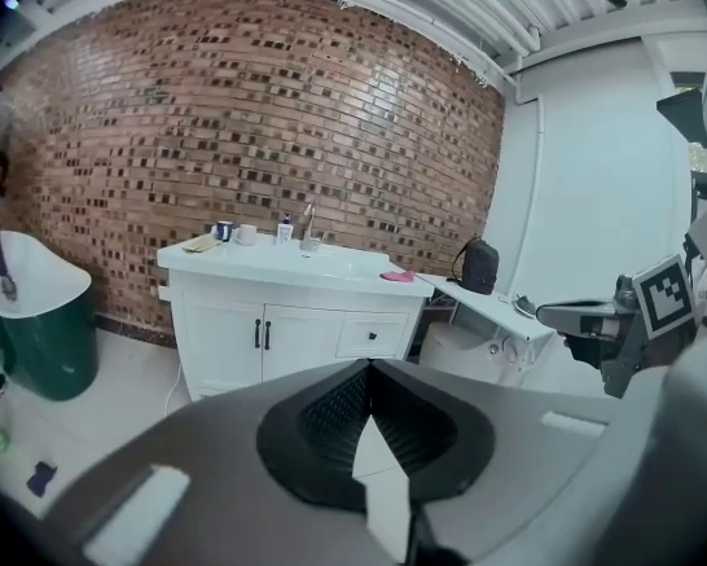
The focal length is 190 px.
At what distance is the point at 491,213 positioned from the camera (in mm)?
1405

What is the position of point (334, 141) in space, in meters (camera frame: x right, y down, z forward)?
(-0.118, -0.782, 0.934)

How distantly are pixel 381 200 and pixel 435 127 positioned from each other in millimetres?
692

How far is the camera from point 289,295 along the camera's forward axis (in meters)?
0.68

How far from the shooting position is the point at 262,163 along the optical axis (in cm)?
87.9

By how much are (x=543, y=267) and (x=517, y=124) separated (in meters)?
1.33

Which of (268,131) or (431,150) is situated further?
(431,150)

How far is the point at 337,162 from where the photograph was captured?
98.1 centimetres

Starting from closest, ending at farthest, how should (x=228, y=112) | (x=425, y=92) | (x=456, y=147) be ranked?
(x=228, y=112) → (x=425, y=92) → (x=456, y=147)

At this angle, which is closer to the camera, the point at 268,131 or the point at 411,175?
the point at 268,131

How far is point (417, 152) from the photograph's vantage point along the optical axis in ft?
3.53

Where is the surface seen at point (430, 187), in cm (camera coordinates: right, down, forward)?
(52.7, -66.2, 119.0)

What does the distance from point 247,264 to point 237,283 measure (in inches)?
3.73

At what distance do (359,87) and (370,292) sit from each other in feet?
3.90

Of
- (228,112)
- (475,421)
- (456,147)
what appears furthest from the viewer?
(456,147)

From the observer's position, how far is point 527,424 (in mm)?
40

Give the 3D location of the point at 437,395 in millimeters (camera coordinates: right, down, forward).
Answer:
(32, 45, 68)

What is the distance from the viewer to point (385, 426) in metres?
0.10

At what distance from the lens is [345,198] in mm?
1068

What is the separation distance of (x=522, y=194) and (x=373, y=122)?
1.27m

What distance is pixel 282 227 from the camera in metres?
0.95

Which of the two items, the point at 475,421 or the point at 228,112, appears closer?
the point at 475,421

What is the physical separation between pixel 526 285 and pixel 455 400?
158.9 centimetres
